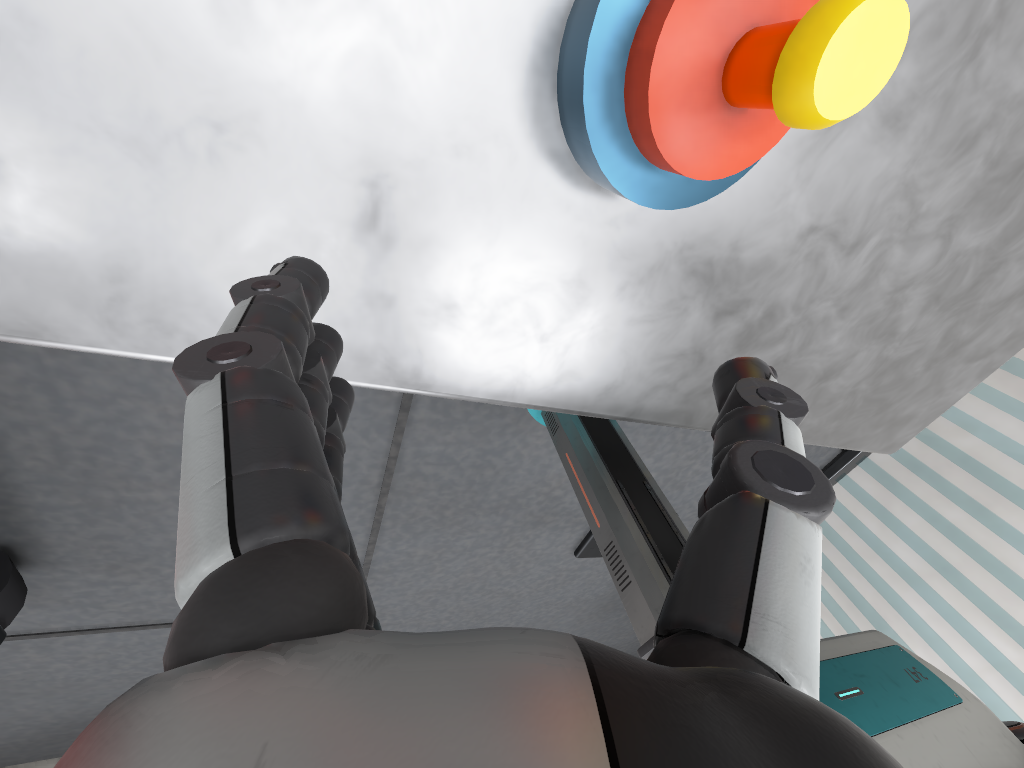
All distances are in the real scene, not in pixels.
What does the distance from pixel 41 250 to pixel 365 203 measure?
214 millimetres

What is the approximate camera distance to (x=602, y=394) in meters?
0.46

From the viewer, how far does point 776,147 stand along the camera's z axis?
12.73 inches

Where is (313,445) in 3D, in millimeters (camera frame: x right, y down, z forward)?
(-32, 10, 60)

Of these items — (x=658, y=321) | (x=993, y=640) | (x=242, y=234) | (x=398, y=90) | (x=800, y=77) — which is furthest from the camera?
(x=993, y=640)

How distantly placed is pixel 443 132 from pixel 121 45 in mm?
177

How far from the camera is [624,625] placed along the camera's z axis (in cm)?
348.0

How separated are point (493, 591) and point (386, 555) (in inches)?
34.61

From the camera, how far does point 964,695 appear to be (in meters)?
0.51

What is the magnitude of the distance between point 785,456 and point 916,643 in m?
3.32

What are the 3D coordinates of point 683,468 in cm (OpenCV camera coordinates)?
(95.4, 47.0, 209.2)

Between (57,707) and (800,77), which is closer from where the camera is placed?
(800,77)

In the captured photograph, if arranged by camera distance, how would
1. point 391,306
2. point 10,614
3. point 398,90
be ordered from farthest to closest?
point 10,614
point 391,306
point 398,90

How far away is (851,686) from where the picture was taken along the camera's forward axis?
0.47 m

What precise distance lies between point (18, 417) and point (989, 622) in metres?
4.08

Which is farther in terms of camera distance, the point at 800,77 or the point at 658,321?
the point at 658,321

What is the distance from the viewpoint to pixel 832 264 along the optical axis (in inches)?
16.35

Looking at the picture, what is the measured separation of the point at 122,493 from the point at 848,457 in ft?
11.91

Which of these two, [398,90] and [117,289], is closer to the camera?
[398,90]

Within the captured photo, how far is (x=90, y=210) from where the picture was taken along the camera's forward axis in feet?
0.81

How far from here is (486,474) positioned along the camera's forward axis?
174.1 cm

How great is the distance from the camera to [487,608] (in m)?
2.60

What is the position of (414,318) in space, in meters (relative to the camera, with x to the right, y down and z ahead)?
(-0.089, -0.060, 0.342)
